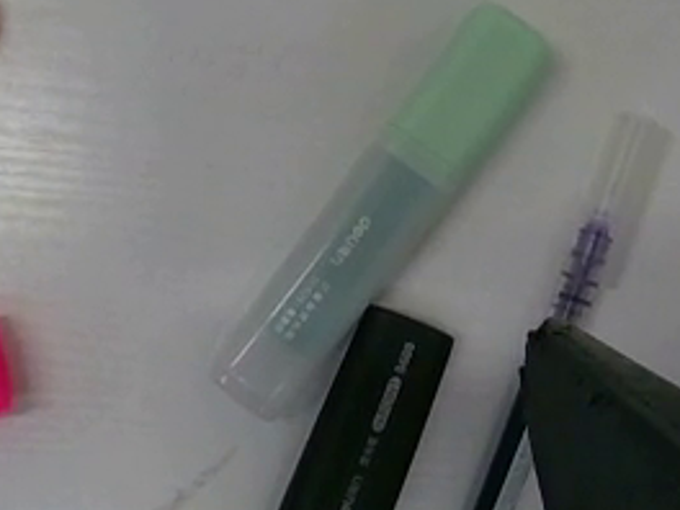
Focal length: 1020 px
The longest side of the pale green marker at (477,88) is approximately 4.7 inches.
In reality, the pale green marker at (477,88) is 0.9 inches wide.
